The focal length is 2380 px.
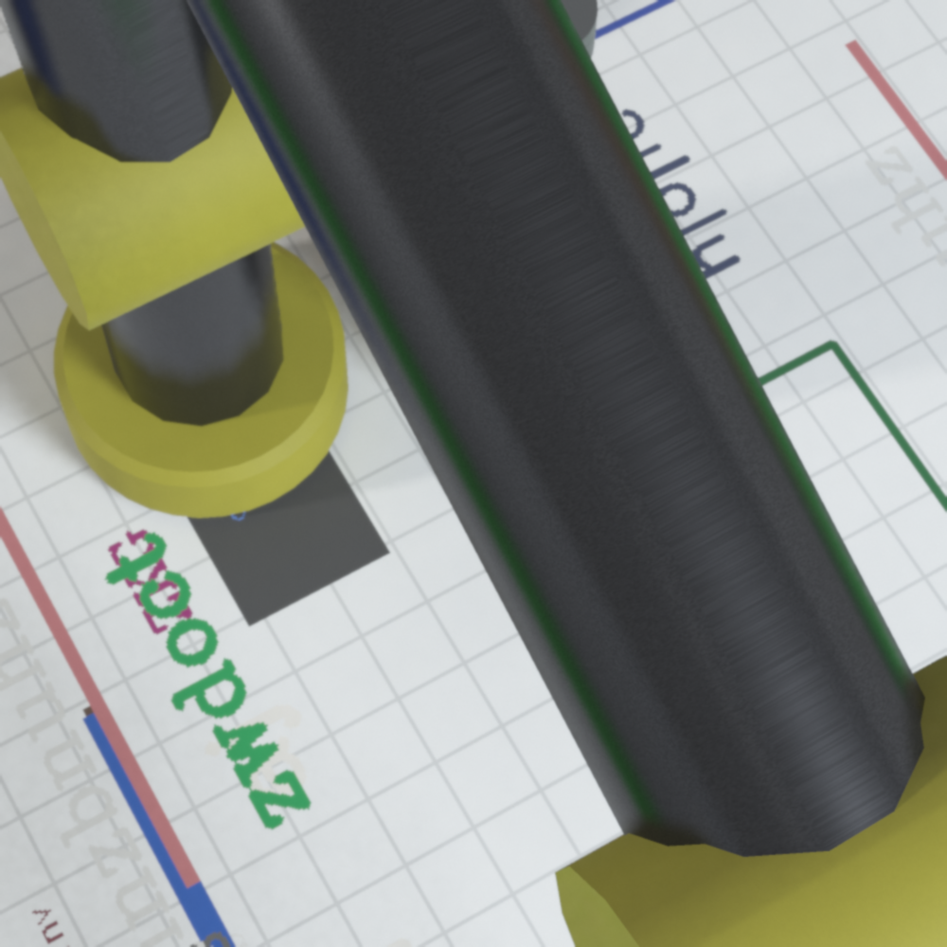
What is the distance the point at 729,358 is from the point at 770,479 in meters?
0.02

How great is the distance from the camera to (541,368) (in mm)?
400

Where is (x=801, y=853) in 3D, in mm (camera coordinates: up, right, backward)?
(-64, 55, -401)

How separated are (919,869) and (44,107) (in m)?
0.37

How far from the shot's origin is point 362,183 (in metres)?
0.41

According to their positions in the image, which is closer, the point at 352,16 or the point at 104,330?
the point at 352,16

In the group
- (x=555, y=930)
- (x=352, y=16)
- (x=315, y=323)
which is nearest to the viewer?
(x=352, y=16)

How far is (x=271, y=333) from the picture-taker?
2.627ft

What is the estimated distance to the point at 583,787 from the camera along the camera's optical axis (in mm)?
806

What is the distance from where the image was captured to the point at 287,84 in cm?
40.7

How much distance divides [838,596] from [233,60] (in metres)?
0.14

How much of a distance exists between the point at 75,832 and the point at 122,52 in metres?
0.28

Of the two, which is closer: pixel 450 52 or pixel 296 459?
pixel 450 52

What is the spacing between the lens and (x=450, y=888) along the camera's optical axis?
79.2 cm

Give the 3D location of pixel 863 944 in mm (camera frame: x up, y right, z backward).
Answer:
(-77, 64, -392)

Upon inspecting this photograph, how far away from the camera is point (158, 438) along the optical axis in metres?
0.82

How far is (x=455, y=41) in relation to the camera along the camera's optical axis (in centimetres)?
40.0

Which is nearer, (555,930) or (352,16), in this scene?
(352,16)

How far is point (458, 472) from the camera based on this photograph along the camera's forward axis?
41.4 cm

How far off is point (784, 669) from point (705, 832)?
0.03 meters

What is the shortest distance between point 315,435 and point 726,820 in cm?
44.2

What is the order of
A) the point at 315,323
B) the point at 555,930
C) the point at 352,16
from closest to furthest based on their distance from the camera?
1. the point at 352,16
2. the point at 555,930
3. the point at 315,323

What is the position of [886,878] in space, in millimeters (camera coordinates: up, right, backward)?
(-67, 69, -396)
